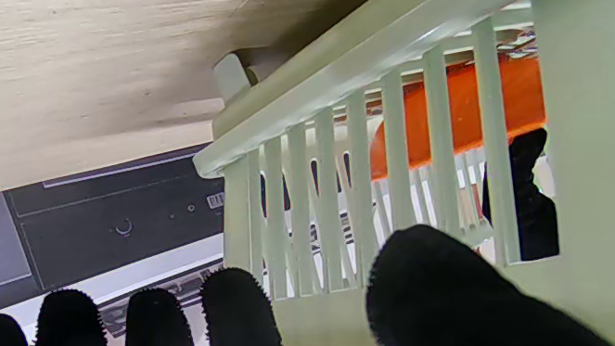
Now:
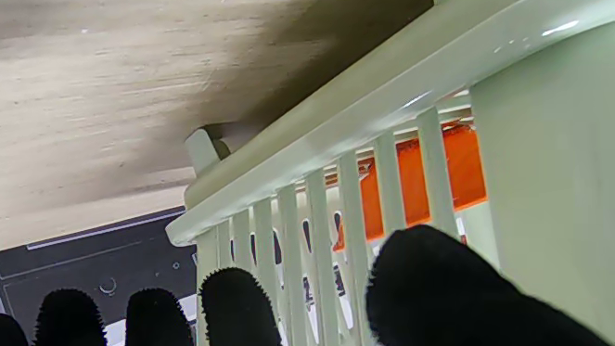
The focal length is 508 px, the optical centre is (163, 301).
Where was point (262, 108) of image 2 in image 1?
[295, 33]
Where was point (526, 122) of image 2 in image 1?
[590, 28]
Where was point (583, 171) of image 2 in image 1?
out of view
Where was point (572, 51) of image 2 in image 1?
out of view
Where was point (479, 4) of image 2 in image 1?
out of view
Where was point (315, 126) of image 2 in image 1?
[362, 40]
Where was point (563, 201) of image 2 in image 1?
out of view
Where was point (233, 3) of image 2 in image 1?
out of view
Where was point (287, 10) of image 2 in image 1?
out of view
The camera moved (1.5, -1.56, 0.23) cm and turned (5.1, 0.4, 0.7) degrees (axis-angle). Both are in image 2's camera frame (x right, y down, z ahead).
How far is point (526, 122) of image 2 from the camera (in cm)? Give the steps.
In image 1: (590, 28)
Lens distortion: too large to triangulate
Depth ~ 16.1 cm
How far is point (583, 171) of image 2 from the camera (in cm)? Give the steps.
In image 1: out of view, so can't triangulate
Depth ~ 15.0 cm
